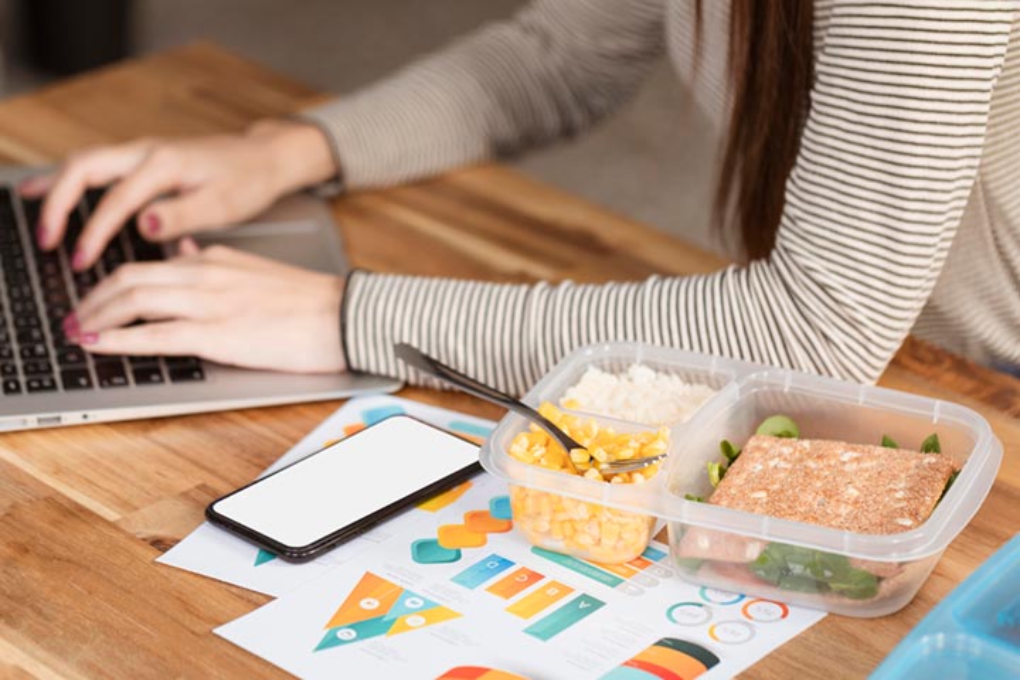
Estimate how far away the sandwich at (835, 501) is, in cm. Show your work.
Edges: (710, 464), (943, 499)
Physical size across the line of sight: about 12.0 cm
Apparent size = sqrt((943 - 710)^2 + (499 - 464)^2) = 236 px
Focal length: about 2490 px
Depth = focal length * physical size / apparent size = 2490 * 12.0 / 236 = 126.6 cm
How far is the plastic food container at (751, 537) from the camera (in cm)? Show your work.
Edges: (499, 423), (971, 521)
Physical size across the line of sight: about 24.9 cm
Apparent size = sqrt((971 - 499)^2 + (521 - 423)^2) = 482 px
Depth = focal length * physical size / apparent size = 2490 * 24.9 / 482 = 128.6 cm
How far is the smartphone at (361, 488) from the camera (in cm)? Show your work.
Edges: (243, 540), (455, 434)
Physical size across the line of sight: about 12.7 cm
Apparent size = sqrt((455 - 243)^2 + (540 - 434)^2) = 237 px
Depth = focal length * physical size / apparent size = 2490 * 12.7 / 237 = 133.4 cm
